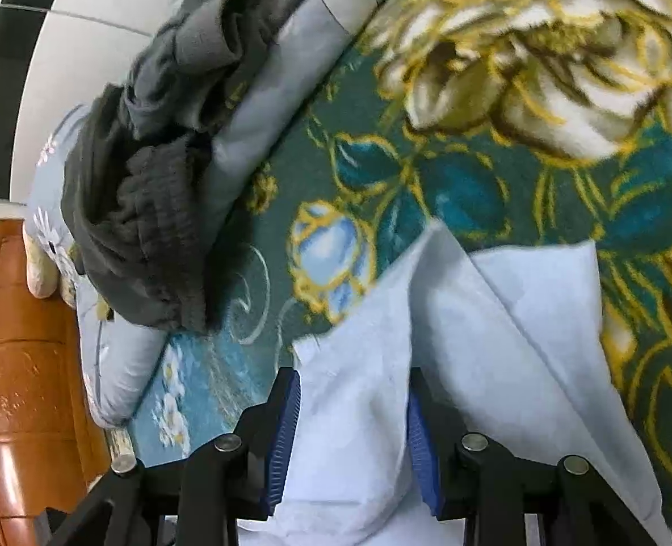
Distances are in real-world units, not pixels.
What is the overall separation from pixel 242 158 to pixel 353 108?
0.348 feet

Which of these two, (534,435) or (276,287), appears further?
(276,287)

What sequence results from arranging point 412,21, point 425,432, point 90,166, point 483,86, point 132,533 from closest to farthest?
1. point 132,533
2. point 425,432
3. point 483,86
4. point 412,21
5. point 90,166

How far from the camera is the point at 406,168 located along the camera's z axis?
0.572ft

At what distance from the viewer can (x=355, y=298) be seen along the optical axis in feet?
0.63

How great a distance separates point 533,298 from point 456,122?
0.09 m

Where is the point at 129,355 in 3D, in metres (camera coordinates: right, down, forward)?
(-0.312, 0.120, 0.449)

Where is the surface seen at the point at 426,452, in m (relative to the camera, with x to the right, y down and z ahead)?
(0.024, 0.047, 0.081)

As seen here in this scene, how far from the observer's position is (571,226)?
11.2 centimetres

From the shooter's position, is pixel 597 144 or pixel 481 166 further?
pixel 481 166

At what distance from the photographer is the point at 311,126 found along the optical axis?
236 millimetres

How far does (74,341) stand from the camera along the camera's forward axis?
3.495 ft

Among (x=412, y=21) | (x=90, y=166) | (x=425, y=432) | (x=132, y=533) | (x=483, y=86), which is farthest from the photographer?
(x=90, y=166)

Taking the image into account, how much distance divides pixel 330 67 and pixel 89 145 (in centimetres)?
21.1

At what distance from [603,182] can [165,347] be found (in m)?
0.50

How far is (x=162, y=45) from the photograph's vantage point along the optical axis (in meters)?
0.18

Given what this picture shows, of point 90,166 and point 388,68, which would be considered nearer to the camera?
point 388,68

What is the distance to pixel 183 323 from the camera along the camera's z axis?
302mm

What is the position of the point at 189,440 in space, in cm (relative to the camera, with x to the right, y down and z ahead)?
(-18.9, 21.1, 38.0)

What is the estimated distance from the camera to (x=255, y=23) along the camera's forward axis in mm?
200

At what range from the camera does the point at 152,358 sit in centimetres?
44.1

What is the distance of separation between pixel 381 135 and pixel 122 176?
0.21 meters

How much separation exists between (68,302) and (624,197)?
1574 mm
